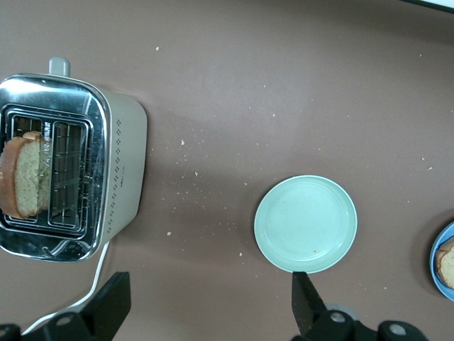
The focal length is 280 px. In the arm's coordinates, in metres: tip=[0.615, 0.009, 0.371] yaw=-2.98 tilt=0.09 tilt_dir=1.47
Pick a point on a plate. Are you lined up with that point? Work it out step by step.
Plate: pixel (306, 219)
Where the gripper would land: (228, 171)
Error right in the picture ≈ 0.154 m
Error up in the picture ≈ -0.098 m
Picture right, in the arm's axes = (cos(yaw), sin(yaw)) = (cos(-2.98), sin(-2.98)) = (-0.987, -0.161)
Picture up, in the arm's axes = (-sin(yaw), cos(yaw)) = (0.161, -0.987)
Move = error right × picture right + error up × picture up = 0.154 × (-0.987, -0.161) + (-0.098) × (0.161, -0.987) = (-0.168, 0.072) m
Target = tip + move = (0.615, 0.009) + (-0.168, 0.072) = (0.447, 0.081) m
Length of the move = √((-0.168)² + 0.072²) = 0.183 m
Lined up (within 0.02 m)? 0.183 ≥ 0.02, so no
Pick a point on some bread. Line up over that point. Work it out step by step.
Bread: pixel (24, 175)
Where the gripper would land: (228, 171)
Error right in the picture ≈ -0.236 m
Error up in the picture ≈ 0.035 m
Picture right, in the arm's axes = (cos(yaw), sin(yaw)) = (cos(-2.98), sin(-2.98)) = (-0.987, -0.161)
Picture up, in the arm's axes = (-sin(yaw), cos(yaw)) = (0.161, -0.987)
Move = error right × picture right + error up × picture up = -0.236 × (-0.987, -0.161) + 0.035 × (0.161, -0.987) = (0.239, 0.003) m
Target = tip + move = (0.615, 0.009) + (0.239, 0.003) = (0.854, 0.012) m
Length of the move = √(0.239² + 0.003²) = 0.239 m
Lined up already (within 0.02 m)? 0.239 ≥ 0.02, so no
